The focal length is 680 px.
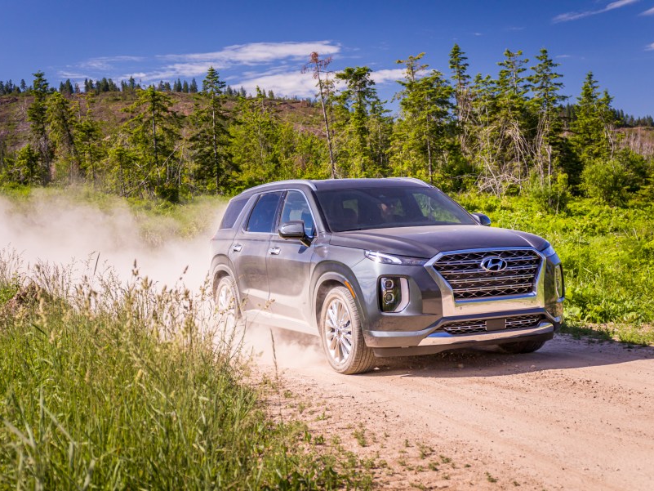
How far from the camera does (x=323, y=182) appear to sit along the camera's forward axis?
26.6 feet

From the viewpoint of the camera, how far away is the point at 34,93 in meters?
71.6

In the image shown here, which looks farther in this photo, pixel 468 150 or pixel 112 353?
pixel 468 150

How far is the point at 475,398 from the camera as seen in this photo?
5638 mm

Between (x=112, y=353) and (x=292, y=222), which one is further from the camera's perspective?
(x=292, y=222)

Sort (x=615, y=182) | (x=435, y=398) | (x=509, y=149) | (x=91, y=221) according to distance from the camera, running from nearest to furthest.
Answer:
1. (x=435, y=398)
2. (x=91, y=221)
3. (x=615, y=182)
4. (x=509, y=149)

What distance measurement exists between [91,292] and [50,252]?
17000 millimetres

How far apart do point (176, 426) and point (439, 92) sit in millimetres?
59331

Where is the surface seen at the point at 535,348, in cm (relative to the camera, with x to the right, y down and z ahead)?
(227, 112, 738)

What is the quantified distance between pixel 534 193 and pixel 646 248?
9397 mm

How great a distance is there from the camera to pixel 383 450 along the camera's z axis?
4379mm

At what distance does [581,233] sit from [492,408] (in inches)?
462

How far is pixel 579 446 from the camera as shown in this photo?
4396mm

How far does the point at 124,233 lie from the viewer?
23195mm

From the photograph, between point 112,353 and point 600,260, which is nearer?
point 112,353

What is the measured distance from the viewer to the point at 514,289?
21.3 ft

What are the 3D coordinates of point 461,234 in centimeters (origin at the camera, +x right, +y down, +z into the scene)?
(134, -11, 674)

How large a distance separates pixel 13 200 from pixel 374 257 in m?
31.7

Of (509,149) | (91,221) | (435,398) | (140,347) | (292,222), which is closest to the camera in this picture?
(140,347)

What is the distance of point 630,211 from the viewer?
2116cm

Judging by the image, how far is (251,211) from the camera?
9107 mm

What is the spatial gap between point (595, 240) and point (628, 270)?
2.78 m

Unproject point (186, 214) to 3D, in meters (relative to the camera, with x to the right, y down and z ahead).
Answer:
(-5.47, -1.21, 26.24)
